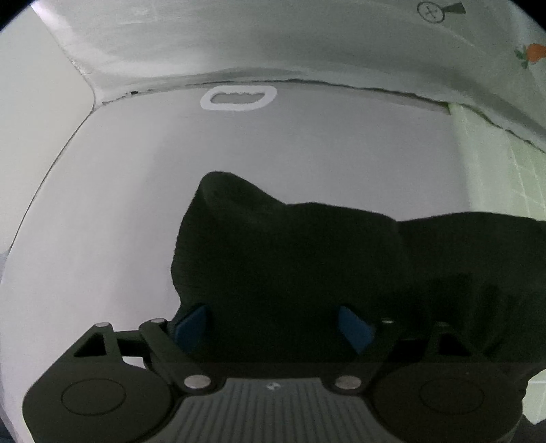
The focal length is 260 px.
How far off is the grey sheet located at x=239, y=41 from whoever took this picture in centimeters? 23.5
I'd like to know which is nearer the camera: the surface at x=121, y=156 or the surface at x=465, y=64. surface at x=465, y=64
For this image, determine the depth of the surface at x=429, y=278. (Unit: centimeters) 13.9
